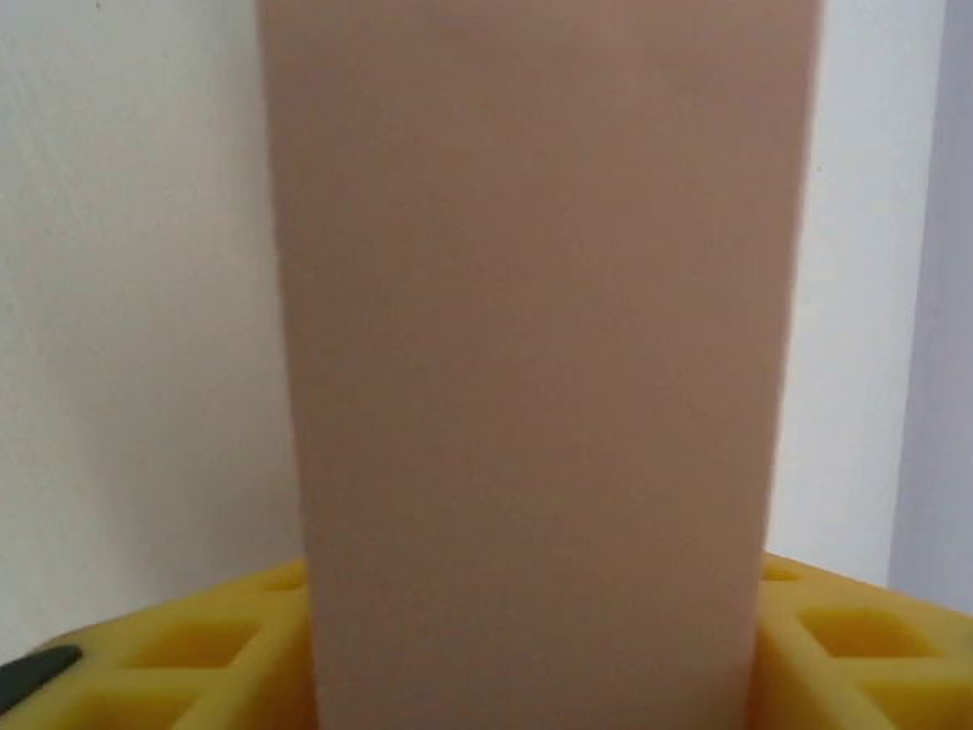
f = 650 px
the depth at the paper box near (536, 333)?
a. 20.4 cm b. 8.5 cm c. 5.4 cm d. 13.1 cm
c
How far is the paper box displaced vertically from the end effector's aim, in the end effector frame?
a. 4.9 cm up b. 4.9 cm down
a
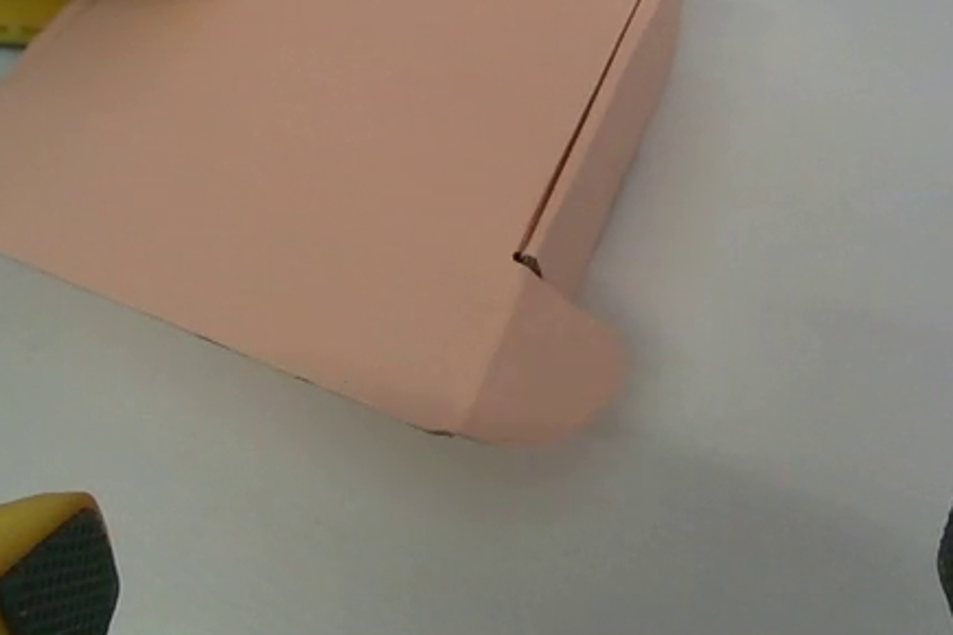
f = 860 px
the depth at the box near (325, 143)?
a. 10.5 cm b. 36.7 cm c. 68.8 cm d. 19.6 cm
d
